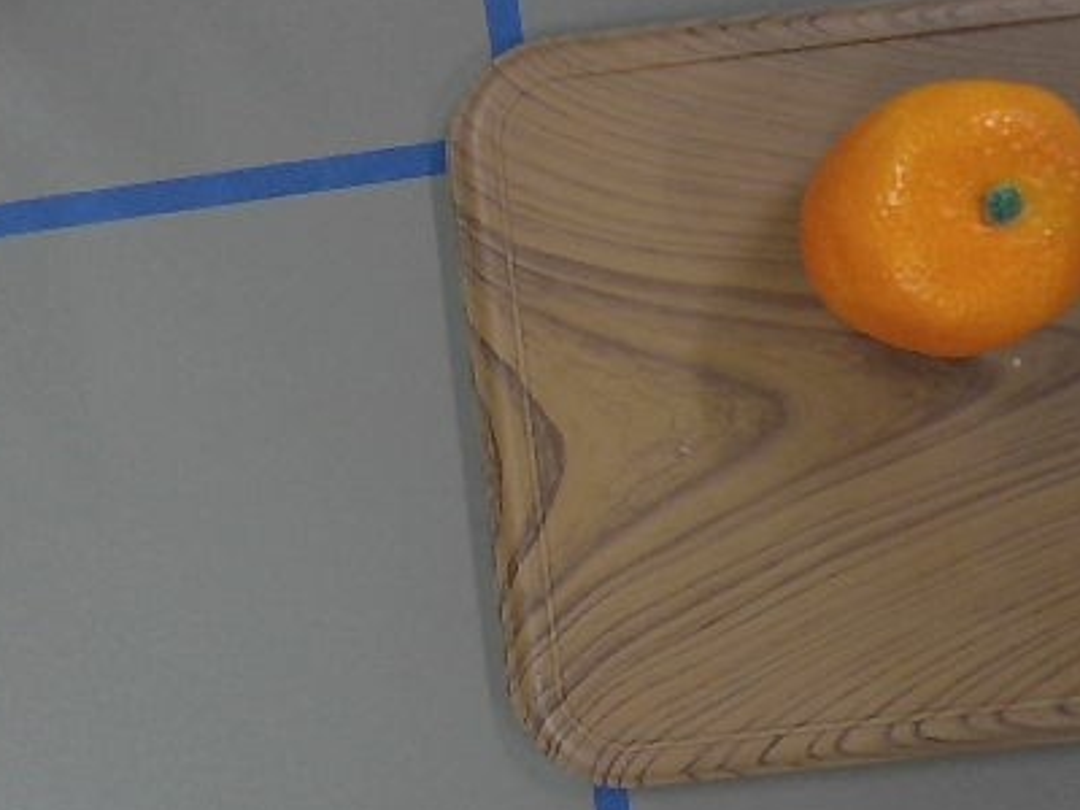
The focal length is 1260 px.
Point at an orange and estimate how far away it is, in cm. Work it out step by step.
Position in the image: (962, 211)
Edges: (955, 82), (955, 355)
Size in the image = 355 - 82 = 273 px
Real size ≈ 6.8 cm
Depth = focal length · real size / size in the image = 1260 · 6.8 / 273 = 31.4 cm
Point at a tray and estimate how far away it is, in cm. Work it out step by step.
Position in the image: (792, 544)
Edges: (847, 9), (930, 755)
Size in the image = √((930 - 847)² + (755 - 9)²) = 751 px
Real size ≈ 21.4 cm
Depth = focal length · real size / size in the image = 1260 · 21.4 / 751 = 35.9 cm
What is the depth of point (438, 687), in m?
0.371
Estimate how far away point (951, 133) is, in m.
0.310
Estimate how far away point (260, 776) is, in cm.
37.3
